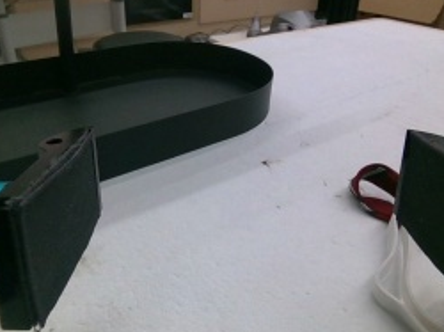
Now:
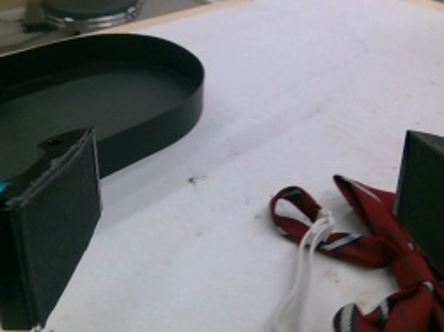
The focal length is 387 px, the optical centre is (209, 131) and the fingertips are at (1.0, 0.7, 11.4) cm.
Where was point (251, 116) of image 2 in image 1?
[319, 116]
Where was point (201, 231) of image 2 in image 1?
[281, 204]
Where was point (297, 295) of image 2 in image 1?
[393, 265]
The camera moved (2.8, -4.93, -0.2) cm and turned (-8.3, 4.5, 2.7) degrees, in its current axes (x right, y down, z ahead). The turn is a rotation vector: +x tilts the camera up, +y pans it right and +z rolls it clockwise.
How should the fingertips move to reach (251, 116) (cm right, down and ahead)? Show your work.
Same point in image 1: (319, 116)
Lens distortion: small
Corrected for the turn = (319, 116) rotated by (8.3, -4.5, -2.7) degrees = (286, 55)
Shift in y = 55 - 116 = -61 px
Pixels from centre = 55 - 131 = -76 px
Depth = (focal length * move down - pixels from centre * move ahead) / shift = (387 * (-4.93) - (-76) * (-0.2)) / (-61) = (-1907.91 - 15.2) / (-61) = -1923.11 / (-61) = 31.5 cm
Right of the camera = (x - centre x) * depth / focal length = (251 - 209) * 31.5 / 387 = 3.4 cm
Down from the camera = (y - centre y) * depth / focal length = (116 - 131) * 31.5 / 387 = -1.2 cm
Offset = (right, down, depth) - fingertips = (3.4, -1.2, 31.5) - (1.0, 0.7, 11.4) = (2.4, -1.9, 20.1) cm
Between the fingers? no
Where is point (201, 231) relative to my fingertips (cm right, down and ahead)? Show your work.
Same point in image 1: (281, 204)
Lens distortion: small
Corrected for the turn = (281, 204) rotated by (8.3, -4.5, -2.7) degrees = (251, 144)
Shift in y = 144 - 231 = -87 px
Pixels from centre = 144 - 131 = 13 px
Depth = (focal length * move down - pixels from centre * move ahead) / shift = (387 * (-4.93) - 13 * (-0.2)) / (-87) = (-1907.91 - (-2.6)) / (-87) = -1905.31 / (-87) = 21.9 cm
Right of the camera = (x - centre x) * depth / focal length = (201 - 209) * 21.9 / 387 = -0.5 cm
Down from the camera = (y - centre y) * depth / focal length = (231 - 131) * 21.9 / 387 = 5.7 cm
Offset = (right, down, depth) - fingertips = (-0.5, 5.7, 21.9) - (1.0, 0.7, 11.4) = (-1.5, 5.0, 10.5) cm
Between the fingers? no
